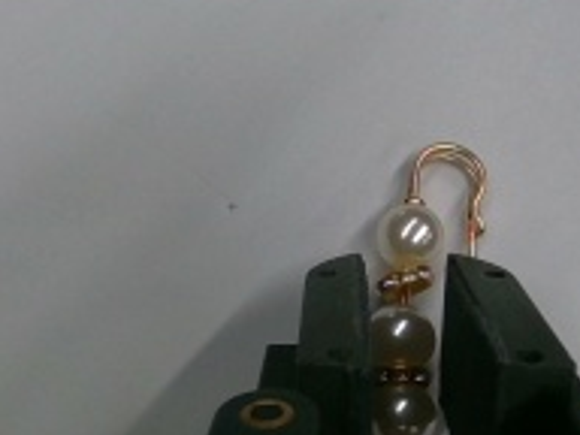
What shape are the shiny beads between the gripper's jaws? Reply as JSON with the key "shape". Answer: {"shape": "round"}
Range to the spot at pixel (64,203) (cm)? Just the number. Answer: 12.5
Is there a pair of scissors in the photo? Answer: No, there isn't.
Let me know the depth of the gold safety-pin brooch seen at (412,373). (Unit: cm) Just the number. Answer: 9.5
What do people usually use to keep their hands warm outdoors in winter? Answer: Gloves or mittens
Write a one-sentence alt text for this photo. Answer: Dark gripper jaws sit on either side of a gold-coloured pin with pearly beads, above a plain pale surface.
depth from camera for the spot at pixel (101,212)
(Unit: cm) Just the number. Answer: 12.4
Taking 29 centimetres as the threshold, is the spot at pixel (92,261) beyond it from the camera? Yes or no? Answer: No
